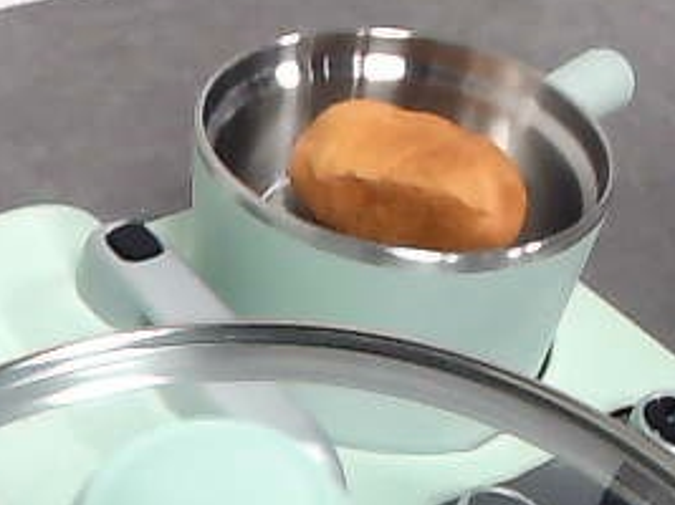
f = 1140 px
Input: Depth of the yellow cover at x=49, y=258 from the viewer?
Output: I'd need a view that shows the yellow cover, and this one doesn't.
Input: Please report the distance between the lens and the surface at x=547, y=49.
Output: about 81.2 cm
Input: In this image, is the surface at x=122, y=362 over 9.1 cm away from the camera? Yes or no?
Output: yes
